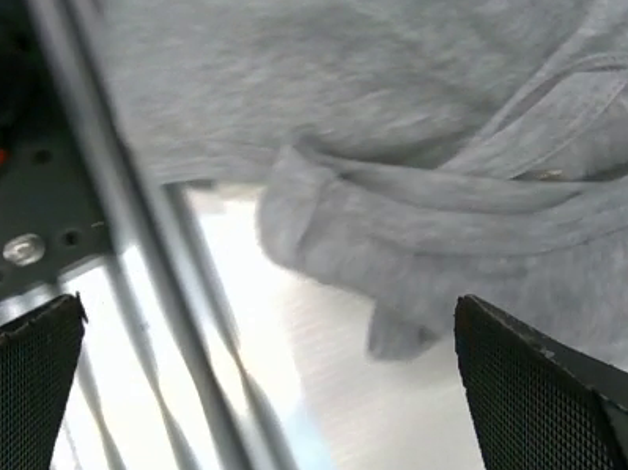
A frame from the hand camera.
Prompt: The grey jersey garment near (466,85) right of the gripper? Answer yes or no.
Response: yes

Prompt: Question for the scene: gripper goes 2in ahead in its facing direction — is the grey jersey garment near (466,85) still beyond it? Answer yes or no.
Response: yes

